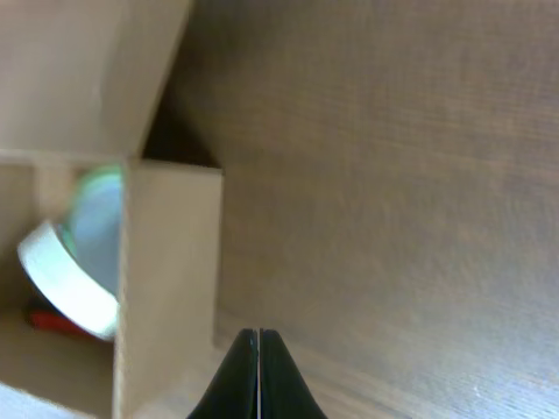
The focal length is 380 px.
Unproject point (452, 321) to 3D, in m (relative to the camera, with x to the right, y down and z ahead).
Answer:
(0.102, 0.067, 0.229)

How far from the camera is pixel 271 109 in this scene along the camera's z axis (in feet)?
0.835

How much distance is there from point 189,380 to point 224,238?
0.116 meters

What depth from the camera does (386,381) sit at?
0.243 m

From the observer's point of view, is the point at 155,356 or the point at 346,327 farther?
the point at 346,327

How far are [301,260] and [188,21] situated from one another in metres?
0.189

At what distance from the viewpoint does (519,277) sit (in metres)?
0.217

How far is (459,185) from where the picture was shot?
0.223 meters

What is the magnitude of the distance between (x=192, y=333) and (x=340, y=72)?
196 mm

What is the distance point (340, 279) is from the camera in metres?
0.248

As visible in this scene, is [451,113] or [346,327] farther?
[346,327]

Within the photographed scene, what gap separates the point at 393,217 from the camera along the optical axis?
0.772 ft

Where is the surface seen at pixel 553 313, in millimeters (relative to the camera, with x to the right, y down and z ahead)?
(150, 57, 213)

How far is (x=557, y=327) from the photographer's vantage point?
213mm

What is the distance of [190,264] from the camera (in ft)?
0.772

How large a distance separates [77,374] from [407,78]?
283mm

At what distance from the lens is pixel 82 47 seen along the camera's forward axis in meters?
0.196

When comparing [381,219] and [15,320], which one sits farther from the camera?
[15,320]

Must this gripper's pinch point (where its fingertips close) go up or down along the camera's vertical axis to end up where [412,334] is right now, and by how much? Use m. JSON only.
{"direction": "down", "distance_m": 0.042}

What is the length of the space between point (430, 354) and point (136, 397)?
17.2cm

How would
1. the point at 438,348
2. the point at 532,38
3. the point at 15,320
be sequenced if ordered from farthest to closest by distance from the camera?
the point at 15,320 > the point at 438,348 > the point at 532,38

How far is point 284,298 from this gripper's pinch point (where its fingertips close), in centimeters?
16.8

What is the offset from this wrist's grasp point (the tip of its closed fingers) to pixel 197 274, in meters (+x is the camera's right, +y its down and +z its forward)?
(-0.049, 0.008, 0.151)

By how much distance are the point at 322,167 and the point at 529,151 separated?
4.50 inches

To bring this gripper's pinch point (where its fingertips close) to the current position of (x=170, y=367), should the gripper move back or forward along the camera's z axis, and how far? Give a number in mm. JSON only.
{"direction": "forward", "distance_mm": 134}

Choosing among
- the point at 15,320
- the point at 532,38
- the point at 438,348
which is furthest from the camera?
the point at 15,320

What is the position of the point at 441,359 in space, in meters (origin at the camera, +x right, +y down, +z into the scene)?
(0.098, 0.090, 0.232)
